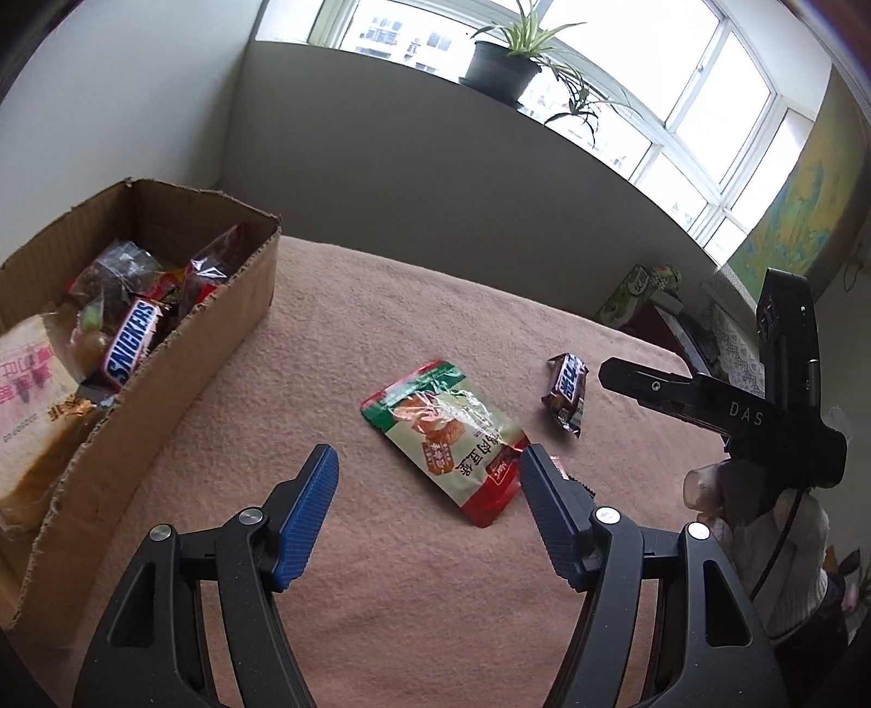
Query: What is the maximum extent of the snack pouch seen at [434, 414]? (in mm)
Result: 98
Query: The snack pouch seen at [434, 414] or the pink cloth: which one is nearer the camera?
Result: pink cloth
Query: Can you estimate how far the pink cloth seen at [412, 605] is from the snack pouch seen at [434, 414]? (in mm)
Result: 106
